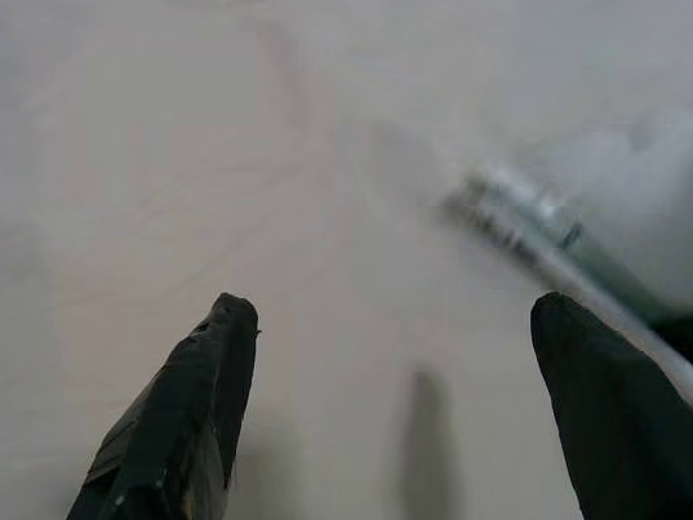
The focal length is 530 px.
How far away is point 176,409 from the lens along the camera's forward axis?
68mm

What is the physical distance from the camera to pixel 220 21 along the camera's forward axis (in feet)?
0.89

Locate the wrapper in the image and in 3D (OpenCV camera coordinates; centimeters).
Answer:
(540,222), at (7.2, -1.4, 19.8)

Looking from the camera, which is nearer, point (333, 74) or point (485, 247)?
point (485, 247)

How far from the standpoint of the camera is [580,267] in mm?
188

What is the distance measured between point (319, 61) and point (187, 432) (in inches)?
8.58

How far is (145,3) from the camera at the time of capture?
0.28 meters

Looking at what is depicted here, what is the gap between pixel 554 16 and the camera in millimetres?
253

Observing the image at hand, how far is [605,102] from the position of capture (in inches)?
8.80

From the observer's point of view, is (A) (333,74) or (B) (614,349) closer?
(B) (614,349)

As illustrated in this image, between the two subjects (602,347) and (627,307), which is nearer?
(602,347)

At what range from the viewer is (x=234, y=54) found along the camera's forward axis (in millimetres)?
259

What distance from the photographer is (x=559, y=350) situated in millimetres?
93

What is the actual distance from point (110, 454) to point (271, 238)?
144 mm

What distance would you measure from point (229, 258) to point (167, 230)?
0.100 feet

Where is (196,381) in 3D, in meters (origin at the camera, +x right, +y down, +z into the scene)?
(-0.021, 0.017, 0.073)

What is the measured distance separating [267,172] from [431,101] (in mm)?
78

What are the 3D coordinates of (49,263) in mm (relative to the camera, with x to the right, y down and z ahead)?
(-117, 2, 208)
